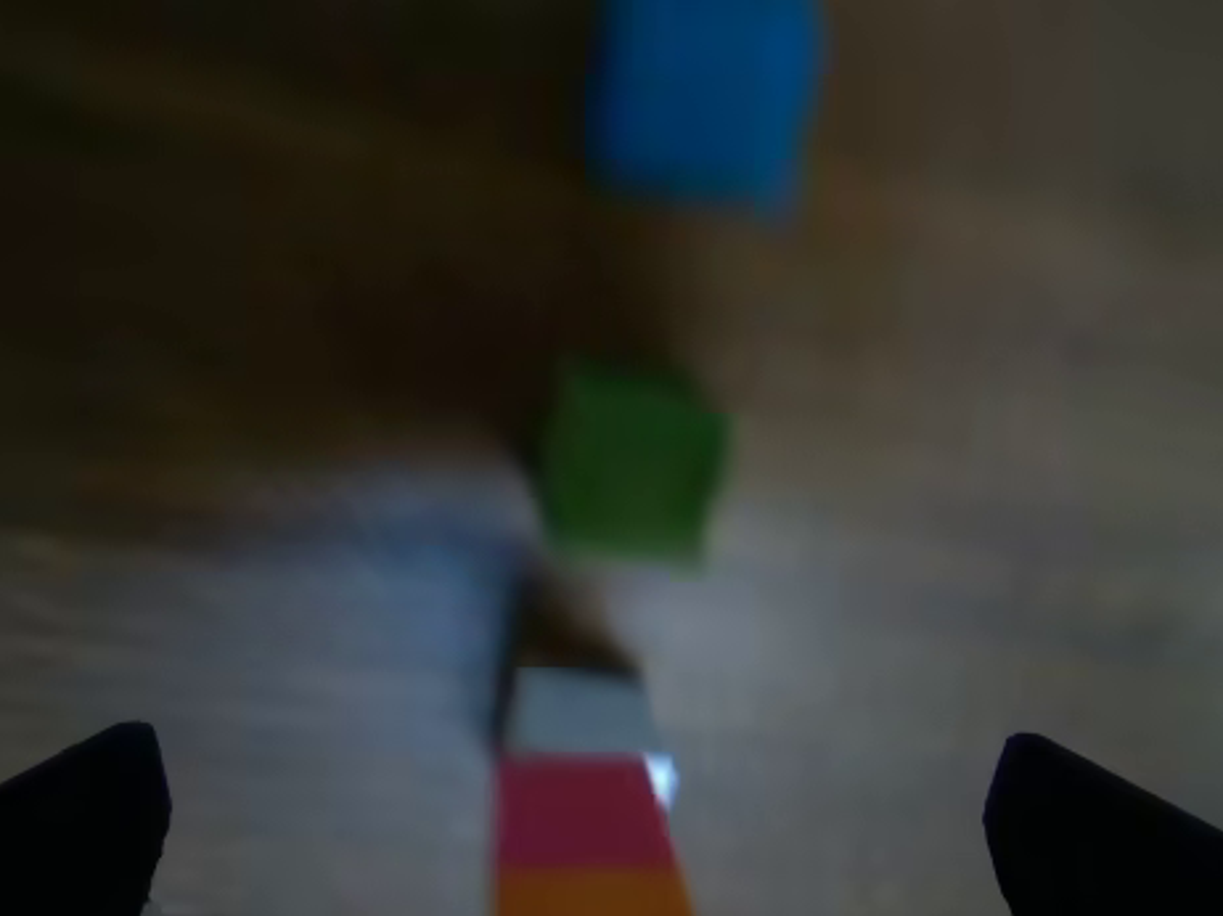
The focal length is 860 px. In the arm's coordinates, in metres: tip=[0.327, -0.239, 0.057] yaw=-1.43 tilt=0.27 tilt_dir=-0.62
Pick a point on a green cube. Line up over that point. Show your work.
Green cube: pixel (634, 438)
Going straight down, the gripper lands at: (523, 565)
Offset right in the image ~ 0.015 m
Offset up in the image ~ 0.031 m
Image right, in the arm's axes = (cos(yaw), sin(yaw)) = (cos(-1.43), sin(-1.43)) = (0.140, -0.990)
Image up, in the arm's axes = (-sin(yaw), cos(yaw)) = (0.990, 0.140)
Move = offset right * image right + offset up * image up = 0.015 * (0.140, -0.990) + 0.031 * (0.990, 0.140) = (0.033, -0.011) m
Goal = tip + move = (0.327, -0.239) + (0.033, -0.011) = (0.360, -0.250) m
Distance to move = sqrt(0.033**2 + (-0.011)**2) = 0.035 m
Lined up before the move (within 0.02 m)? 0.035 >= 0.02, so no
